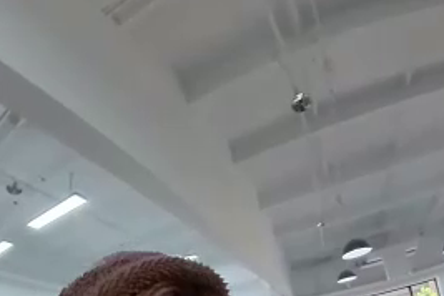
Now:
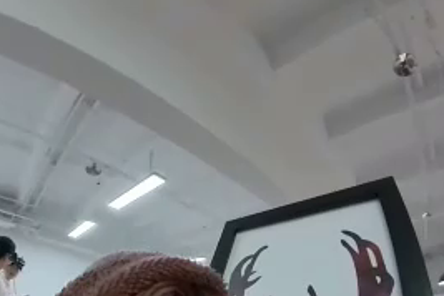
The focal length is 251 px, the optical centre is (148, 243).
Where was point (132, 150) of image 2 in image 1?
[52, 170]
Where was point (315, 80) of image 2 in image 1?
[224, 112]
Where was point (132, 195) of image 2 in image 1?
[52, 214]
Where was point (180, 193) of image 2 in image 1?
[101, 212]
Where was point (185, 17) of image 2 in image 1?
[116, 51]
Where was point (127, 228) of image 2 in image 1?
[46, 248]
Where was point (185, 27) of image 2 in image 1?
[115, 61]
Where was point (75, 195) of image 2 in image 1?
out of view
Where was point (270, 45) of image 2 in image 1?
[187, 80]
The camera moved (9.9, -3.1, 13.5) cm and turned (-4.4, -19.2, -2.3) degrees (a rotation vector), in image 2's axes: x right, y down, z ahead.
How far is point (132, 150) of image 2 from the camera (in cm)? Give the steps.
Same point in image 1: (52, 170)
Lens distortion: too large to triangulate
Depth by eye ~ 393.7 cm
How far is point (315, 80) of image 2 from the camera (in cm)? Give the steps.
Same point in image 1: (224, 112)
Lens distortion: too large to triangulate
Depth by eye ~ 227.7 cm
